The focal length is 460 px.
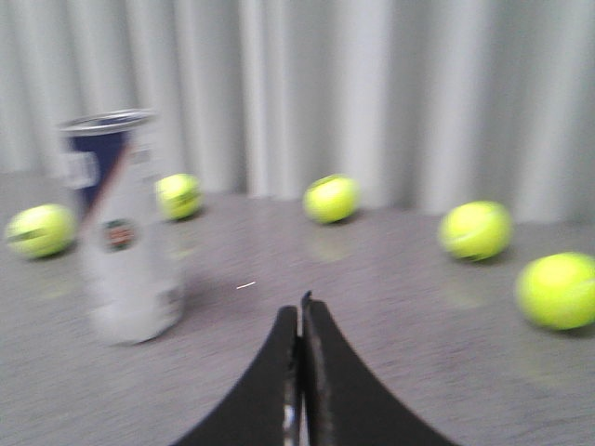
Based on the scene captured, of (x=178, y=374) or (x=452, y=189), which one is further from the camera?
(x=452, y=189)

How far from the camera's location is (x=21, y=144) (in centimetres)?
100.6

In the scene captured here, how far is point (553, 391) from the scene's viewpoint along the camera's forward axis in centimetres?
35.6

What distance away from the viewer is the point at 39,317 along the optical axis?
495 mm

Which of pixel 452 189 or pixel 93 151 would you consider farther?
pixel 452 189

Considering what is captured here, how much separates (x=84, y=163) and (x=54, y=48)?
63.8 cm

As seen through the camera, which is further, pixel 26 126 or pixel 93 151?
pixel 26 126

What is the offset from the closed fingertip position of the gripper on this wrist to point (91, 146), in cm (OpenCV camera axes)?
(-15.9, -8.3, 23.7)

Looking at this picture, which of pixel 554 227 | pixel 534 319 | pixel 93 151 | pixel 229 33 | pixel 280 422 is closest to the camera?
pixel 280 422

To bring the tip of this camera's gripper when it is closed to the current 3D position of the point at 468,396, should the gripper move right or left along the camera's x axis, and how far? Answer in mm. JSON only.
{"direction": "right", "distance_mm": 131}

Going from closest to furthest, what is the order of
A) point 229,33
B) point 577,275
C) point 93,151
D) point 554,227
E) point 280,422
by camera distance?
point 280,422
point 93,151
point 577,275
point 554,227
point 229,33

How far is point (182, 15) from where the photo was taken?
0.720 meters

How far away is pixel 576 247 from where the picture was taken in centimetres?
56.5

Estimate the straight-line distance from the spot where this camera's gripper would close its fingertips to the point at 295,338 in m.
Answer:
0.023

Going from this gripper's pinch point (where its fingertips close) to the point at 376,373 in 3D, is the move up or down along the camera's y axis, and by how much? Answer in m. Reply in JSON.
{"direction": "down", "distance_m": 0.103}

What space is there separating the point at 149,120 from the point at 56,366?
0.240 metres

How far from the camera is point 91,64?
2.697 ft

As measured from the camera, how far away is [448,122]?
25.53 inches

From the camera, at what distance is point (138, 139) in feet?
1.209

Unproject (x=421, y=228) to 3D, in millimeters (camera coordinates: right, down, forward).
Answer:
(177, 22, 639)

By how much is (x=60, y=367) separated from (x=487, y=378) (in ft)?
1.215

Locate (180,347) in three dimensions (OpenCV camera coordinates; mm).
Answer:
(-107, 127, 433)

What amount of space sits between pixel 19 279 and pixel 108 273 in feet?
0.835

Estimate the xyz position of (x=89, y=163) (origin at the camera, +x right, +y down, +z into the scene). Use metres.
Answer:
(-0.160, -0.038, 0.359)

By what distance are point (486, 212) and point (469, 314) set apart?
0.134 meters

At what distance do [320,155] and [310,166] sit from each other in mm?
24

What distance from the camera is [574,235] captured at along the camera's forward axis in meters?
0.594
